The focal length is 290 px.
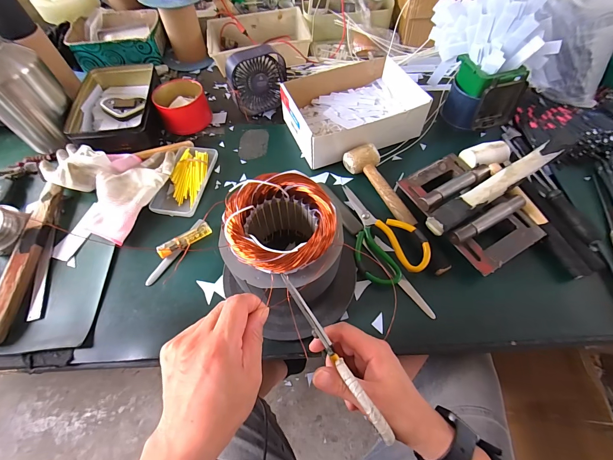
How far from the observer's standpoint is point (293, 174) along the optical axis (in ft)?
1.15

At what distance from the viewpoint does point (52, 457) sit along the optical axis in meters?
0.97

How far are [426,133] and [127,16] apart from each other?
83.6cm

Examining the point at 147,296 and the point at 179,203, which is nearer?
the point at 147,296

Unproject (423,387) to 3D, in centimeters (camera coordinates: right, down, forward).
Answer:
(21.5, 28.8, 52.8)

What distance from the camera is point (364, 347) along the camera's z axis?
29.8 cm

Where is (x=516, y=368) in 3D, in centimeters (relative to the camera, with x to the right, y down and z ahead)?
(59.5, 39.3, 82.0)

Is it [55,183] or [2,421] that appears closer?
[55,183]

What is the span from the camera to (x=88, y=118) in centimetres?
59.6

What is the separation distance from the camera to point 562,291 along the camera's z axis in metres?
0.43

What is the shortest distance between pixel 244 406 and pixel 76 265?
40.3 centimetres

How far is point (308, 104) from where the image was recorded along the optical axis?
62.0 cm

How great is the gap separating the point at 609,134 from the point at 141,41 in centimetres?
101.0

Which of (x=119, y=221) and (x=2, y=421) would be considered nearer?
(x=119, y=221)

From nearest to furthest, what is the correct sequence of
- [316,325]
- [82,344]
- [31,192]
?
1. [316,325]
2. [82,344]
3. [31,192]

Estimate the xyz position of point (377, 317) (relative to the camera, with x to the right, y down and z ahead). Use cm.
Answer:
(10.2, 12.5, 41.1)

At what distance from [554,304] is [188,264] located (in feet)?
1.83

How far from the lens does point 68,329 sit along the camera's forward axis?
1.330 ft

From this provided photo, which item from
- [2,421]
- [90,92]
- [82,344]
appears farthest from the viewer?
[2,421]

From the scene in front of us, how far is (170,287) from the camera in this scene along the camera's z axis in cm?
44.6

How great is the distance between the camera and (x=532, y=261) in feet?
1.47

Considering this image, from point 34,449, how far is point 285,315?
48.31 inches

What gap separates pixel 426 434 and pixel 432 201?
30.6 centimetres
